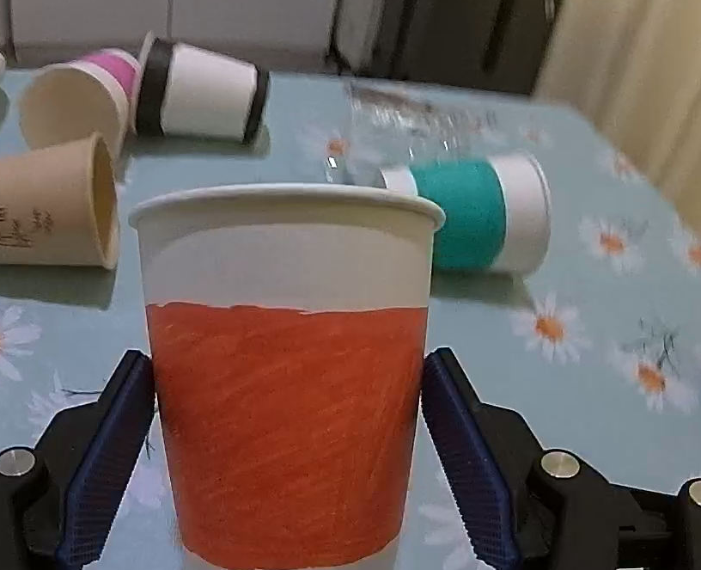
Is point (592, 298) farther from the camera than point (103, 442), or is it the other way around? -> Point (592, 298)
Would point (528, 488) be more than 20 centimeters from the camera in this shot? -> No
Is an orange cup visible? -> Yes
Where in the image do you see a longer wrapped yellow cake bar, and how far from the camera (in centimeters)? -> I can't find the longer wrapped yellow cake bar in this picture.
